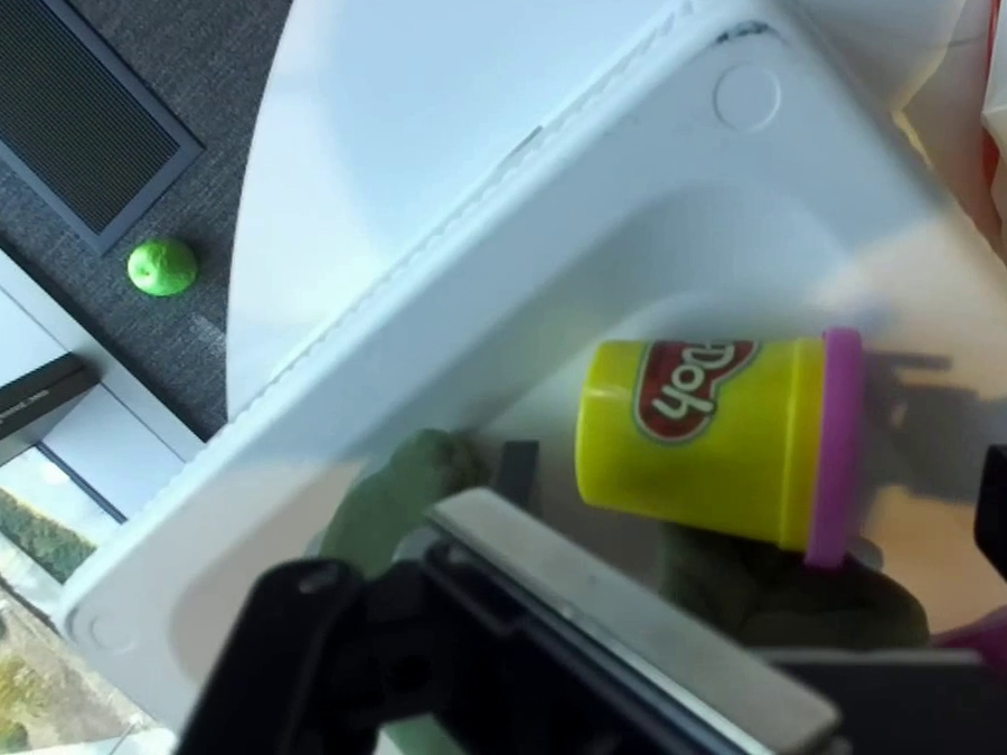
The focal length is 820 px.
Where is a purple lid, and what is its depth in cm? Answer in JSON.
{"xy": [840, 447], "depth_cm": 15.5}
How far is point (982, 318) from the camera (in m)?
0.180
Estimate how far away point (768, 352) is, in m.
0.169
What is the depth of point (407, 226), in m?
0.361
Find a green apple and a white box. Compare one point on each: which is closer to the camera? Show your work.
Green apple: pixel (162, 267), depth ≈ 115.6 cm
White box: pixel (670, 150), depth ≈ 17.4 cm
Compare the depths: 17.4 < 115.6
Closer: white box
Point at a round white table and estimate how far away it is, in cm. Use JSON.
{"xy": [370, 139], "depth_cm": 34.9}
